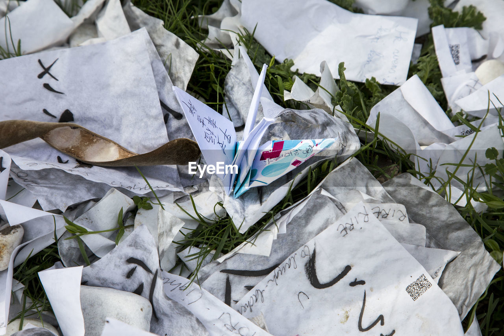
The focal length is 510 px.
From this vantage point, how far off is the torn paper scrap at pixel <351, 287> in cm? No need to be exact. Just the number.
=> 25
